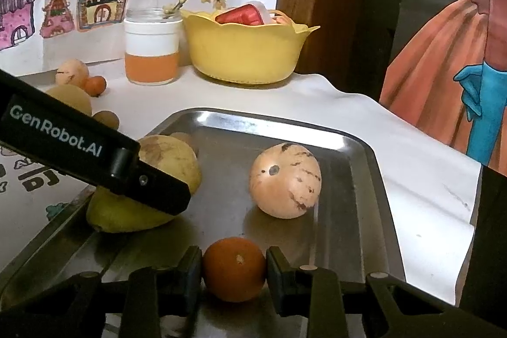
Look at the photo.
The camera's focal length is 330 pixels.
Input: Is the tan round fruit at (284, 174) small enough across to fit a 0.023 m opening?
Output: No
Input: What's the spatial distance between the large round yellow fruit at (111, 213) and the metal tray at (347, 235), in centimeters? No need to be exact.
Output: I get 15 cm.
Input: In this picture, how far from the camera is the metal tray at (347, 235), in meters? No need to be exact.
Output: 0.21 m or so.
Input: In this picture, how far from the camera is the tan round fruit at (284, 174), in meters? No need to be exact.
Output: Roughly 0.20 m.
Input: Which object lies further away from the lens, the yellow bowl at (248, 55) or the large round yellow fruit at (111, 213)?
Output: the yellow bowl
